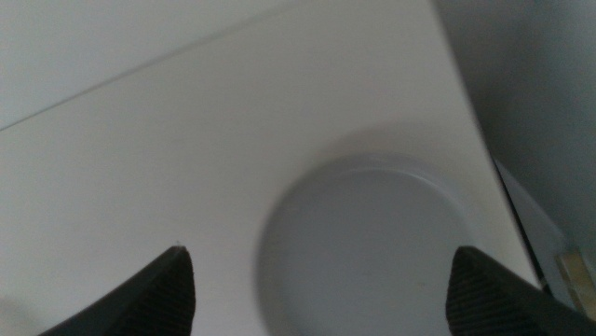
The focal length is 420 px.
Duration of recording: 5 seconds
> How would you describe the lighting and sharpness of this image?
The image is dimly lit and rather blurry.
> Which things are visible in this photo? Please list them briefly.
Two dark gripper fingers, a round grey dish, a pale tabletop
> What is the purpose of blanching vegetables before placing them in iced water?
Blanching briefly cooks the vegetables in boiling water, which helps to preserve their colour and texture.
> Guess how far the grey bowl at <367, 248> is from the lens. [centimeters] Use a full sentence.
Relative to the camera, the grey bowl at <367, 248> sits at a depth of 34.0 centimetres.
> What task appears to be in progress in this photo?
The gripper appears to be positioned over a round grey dish on a table, possibly in order to handle it or place something on it.
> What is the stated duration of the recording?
The stated duration of the recording is 5 seconds.
